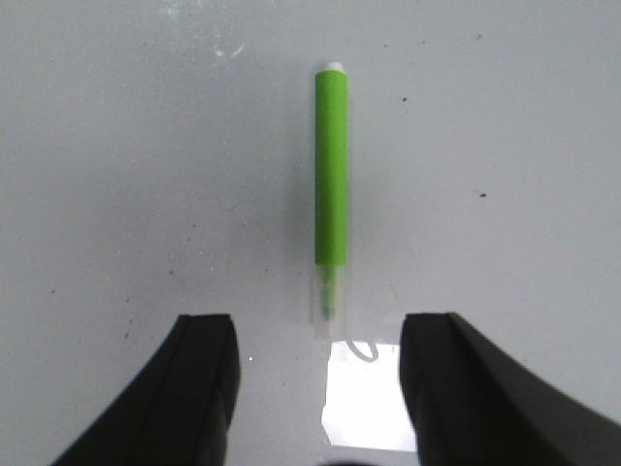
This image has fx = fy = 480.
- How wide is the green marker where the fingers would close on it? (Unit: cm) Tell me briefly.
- About 1.7 cm.
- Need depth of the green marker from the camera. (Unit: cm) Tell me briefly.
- 24.2 cm, roughly.
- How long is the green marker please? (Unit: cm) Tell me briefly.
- 13.1 cm, roughly.
